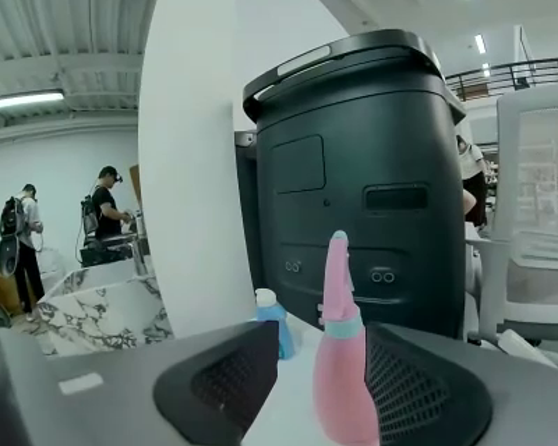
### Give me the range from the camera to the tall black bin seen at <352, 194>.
405 mm.

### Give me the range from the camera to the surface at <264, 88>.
447 mm.

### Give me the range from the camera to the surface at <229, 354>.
67 mm.

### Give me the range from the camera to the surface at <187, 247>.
507 mm.

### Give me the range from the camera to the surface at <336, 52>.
318 mm.

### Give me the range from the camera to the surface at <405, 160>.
337 mm.

